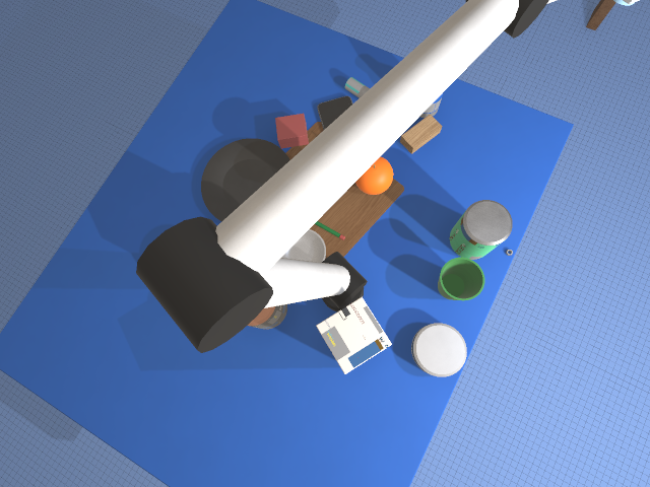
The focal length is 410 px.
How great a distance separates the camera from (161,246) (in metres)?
0.24

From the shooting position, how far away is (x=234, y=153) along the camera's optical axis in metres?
0.81

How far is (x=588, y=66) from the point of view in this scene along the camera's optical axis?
5.235 ft

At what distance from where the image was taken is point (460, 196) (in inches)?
29.94

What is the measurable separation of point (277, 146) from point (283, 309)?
319 millimetres

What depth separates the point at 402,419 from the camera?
2.209 feet

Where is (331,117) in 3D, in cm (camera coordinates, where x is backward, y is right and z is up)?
(-81.3, 1.3, 25.0)

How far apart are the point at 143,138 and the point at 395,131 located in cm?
69.6

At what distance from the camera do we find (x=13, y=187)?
167.4cm

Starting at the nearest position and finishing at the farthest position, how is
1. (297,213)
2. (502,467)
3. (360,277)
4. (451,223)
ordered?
(297,213) < (360,277) < (451,223) < (502,467)

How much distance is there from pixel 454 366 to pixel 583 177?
118.9 cm

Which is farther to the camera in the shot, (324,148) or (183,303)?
(324,148)

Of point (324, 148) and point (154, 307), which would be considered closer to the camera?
point (324, 148)

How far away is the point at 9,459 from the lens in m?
1.41

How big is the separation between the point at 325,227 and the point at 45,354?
561 millimetres

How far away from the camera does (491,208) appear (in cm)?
63.7

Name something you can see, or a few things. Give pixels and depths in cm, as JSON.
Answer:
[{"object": "cup", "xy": [461, 279], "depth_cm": 71.8}, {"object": "block", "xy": [291, 131], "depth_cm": 78.2}, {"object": "can", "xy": [439, 350], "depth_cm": 66.2}, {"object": "box", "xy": [353, 335], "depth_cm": 50.8}]

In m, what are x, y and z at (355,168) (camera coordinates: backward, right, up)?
(-0.294, 0.022, 0.053)
